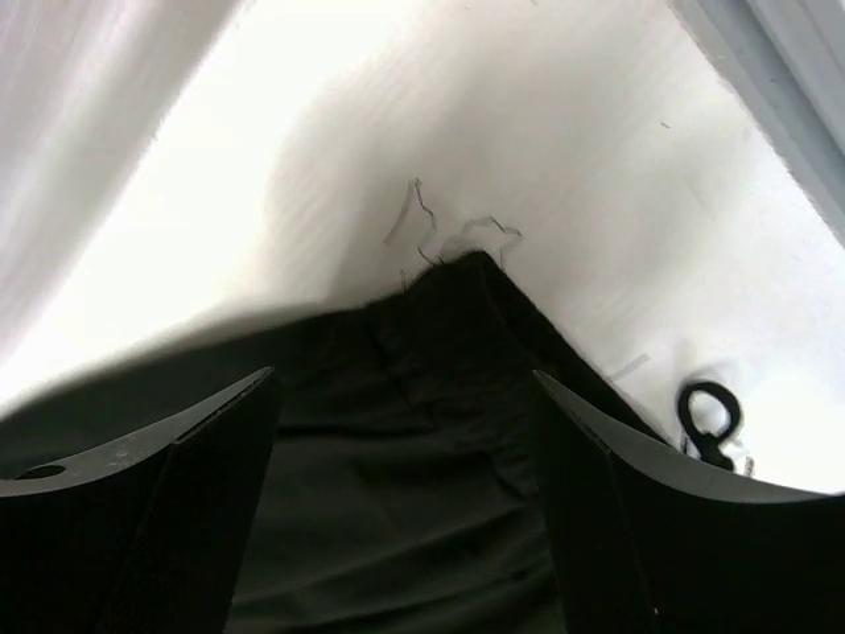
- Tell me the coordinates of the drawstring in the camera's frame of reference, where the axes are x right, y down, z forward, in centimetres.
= (11.2, 4.5, 19.9)
